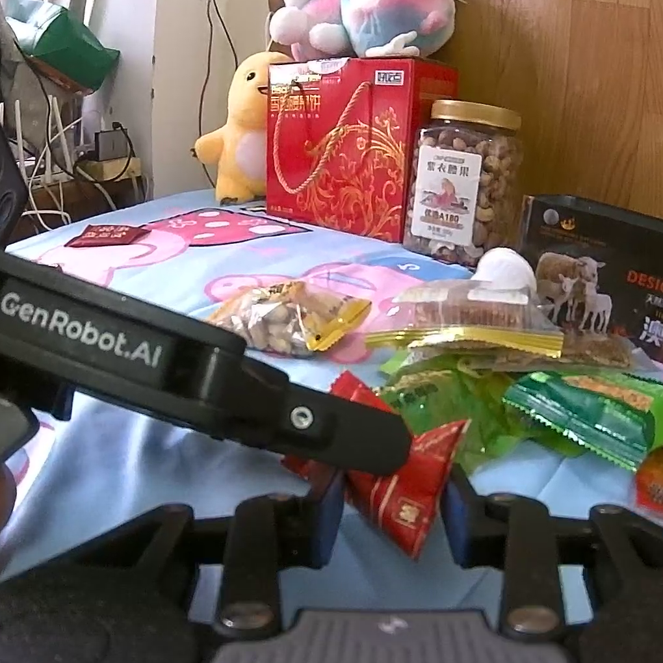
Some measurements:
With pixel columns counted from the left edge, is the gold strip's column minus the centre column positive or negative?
positive
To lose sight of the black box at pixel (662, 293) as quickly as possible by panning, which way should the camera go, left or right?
left
